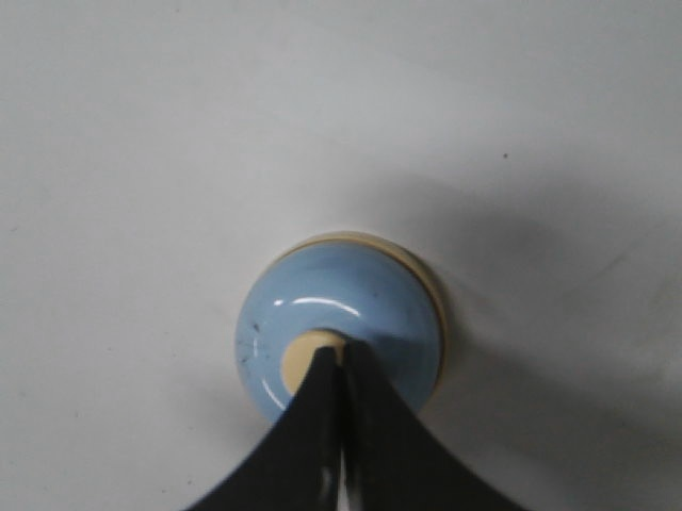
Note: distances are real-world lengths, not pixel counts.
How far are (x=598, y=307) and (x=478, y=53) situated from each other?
8.5cm

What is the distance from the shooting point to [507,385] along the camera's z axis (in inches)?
6.53

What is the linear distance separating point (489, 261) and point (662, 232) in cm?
5.0

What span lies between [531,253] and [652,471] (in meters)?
0.076

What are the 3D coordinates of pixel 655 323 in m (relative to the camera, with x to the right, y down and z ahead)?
(0.095, 0.024, 0.158)

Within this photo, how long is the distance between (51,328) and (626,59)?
0.672 ft

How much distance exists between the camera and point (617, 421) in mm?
162

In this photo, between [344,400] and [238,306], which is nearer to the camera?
[344,400]

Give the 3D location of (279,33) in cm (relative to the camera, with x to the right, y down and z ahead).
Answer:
(-1.8, -6.6, 16.7)

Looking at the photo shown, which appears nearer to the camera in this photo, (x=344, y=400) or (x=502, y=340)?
(x=344, y=400)

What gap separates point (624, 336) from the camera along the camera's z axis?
0.523 ft

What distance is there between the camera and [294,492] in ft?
0.210

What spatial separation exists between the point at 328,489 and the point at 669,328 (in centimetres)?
13.5

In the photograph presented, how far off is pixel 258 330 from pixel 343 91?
0.079m

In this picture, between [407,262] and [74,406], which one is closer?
[407,262]

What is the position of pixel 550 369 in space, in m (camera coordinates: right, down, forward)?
(0.066, 0.039, 0.163)

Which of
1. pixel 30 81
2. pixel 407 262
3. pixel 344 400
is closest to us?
pixel 344 400

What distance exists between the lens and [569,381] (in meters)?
0.163

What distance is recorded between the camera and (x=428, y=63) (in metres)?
0.161

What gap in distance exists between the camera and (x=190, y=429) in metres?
0.181

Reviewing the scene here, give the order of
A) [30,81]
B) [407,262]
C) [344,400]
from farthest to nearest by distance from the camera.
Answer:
[30,81], [407,262], [344,400]

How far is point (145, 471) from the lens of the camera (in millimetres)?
185

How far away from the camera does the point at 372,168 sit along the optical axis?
0.545 ft
